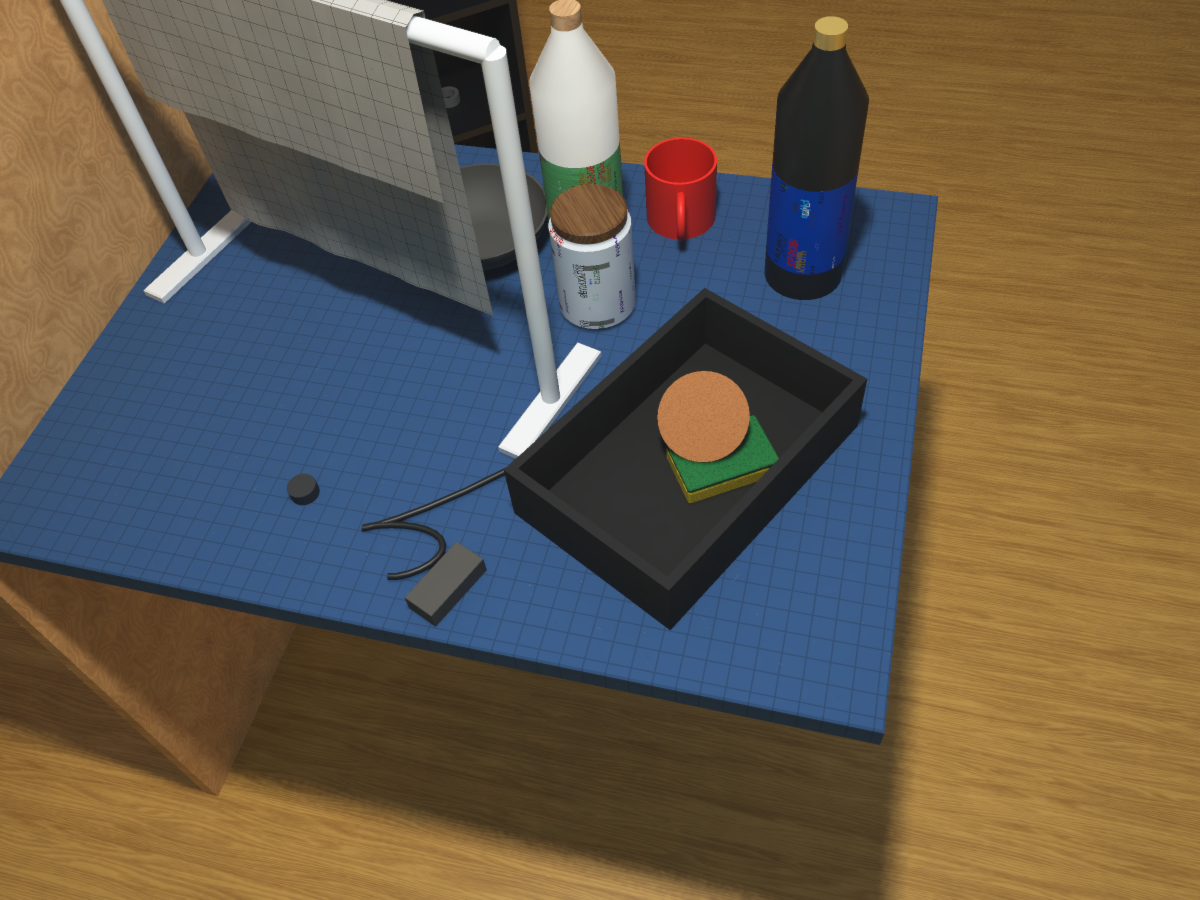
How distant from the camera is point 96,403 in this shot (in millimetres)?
1180

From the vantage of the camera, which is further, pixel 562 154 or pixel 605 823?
pixel 605 823

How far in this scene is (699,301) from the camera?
110.5cm

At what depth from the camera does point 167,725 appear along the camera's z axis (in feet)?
4.959

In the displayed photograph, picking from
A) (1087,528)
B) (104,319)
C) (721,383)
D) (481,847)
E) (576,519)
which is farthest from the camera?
(1087,528)

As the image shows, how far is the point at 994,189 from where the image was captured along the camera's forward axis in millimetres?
2386

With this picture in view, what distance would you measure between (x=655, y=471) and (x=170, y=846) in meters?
1.090

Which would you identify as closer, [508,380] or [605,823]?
[508,380]

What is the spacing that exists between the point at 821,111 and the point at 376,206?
441 millimetres

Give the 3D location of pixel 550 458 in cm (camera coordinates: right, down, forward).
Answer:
(-4.8, 0.8, 103.3)

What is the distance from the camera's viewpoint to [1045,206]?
234.2 centimetres

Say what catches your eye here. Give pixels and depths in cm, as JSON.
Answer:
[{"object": "mug", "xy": [685, 200], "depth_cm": 122.2}, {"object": "block", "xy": [445, 584], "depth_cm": 98.7}]

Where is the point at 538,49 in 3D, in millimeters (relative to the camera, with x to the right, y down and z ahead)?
(-163, -1063, 2829)

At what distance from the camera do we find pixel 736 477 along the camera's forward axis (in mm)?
1033

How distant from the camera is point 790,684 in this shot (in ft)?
3.049

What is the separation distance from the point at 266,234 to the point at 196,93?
31.9 centimetres

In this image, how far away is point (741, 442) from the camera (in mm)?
1053

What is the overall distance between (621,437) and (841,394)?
0.227 m
